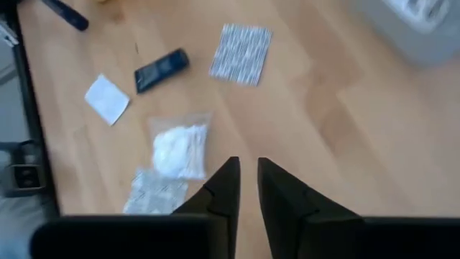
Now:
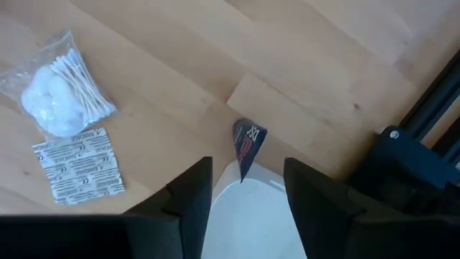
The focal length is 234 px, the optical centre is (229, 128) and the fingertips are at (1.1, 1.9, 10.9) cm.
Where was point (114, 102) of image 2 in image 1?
[207, 173]
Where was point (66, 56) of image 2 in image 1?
[199, 127]
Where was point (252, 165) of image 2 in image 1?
out of view
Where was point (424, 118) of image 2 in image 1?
out of view
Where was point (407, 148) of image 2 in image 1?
out of view
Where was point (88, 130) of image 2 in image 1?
[178, 180]
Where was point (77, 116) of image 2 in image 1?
[179, 167]
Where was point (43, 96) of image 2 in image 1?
[170, 143]
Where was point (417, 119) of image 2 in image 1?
out of view
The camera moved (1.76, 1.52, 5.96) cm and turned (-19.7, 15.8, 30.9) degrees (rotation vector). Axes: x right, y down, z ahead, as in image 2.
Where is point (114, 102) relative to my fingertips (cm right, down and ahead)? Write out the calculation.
Match in image 1: (207, 173)
Lens distortion: small
Corrected for the turn = (207, 173) rotated by (19.7, -15.8, -30.9) degrees = (148, 118)
Shift in x = 148 - 114 = 34 px
Pixels from centre = 148 - 229 = -81 px
Depth = (focal length * move right - pixels from centre * move ahead) / shift = (234 * 1.76 - (-81) * 5.96) / 34 = (411.84 - (-482.76)) / 34 = 894.6 / 34 = 26.3 cm
Right of the camera = (x - centre x) * depth / focal length = (114 - 229) * 26.3 / 234 = -12.9 cm
Down from the camera = (y - centre y) * depth / focal length = (102 - 128) * 26.3 / 234 = -2.9 cm
From the fingertips = (right, down, depth) - fingertips = (-12.9, -2.9, 26.3) - (1.1, 1.9, 10.9) = (-14.0, -4.8, 15.4) cm
Would closing now pinch that exact spot? no
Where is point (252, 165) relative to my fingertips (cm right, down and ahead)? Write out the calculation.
Match in image 1: out of view, so can't triangulate
Depth by eye: about 26.6 cm
Right of the camera = (x - centre x) * depth / focal length = (252 - 229) * 26.6 / 234 = 2.6 cm
Down from the camera = (y - centre y) * depth / focal length = (165 - 128) * 26.6 / 234 = 4.2 cm
From the fingertips = (right, down, depth) - fingertips = (2.6, 4.2, 26.6) - (1.1, 1.9, 10.9) = (1.5, 2.3, 15.7) cm
Would closing now pinch that exact spot? no
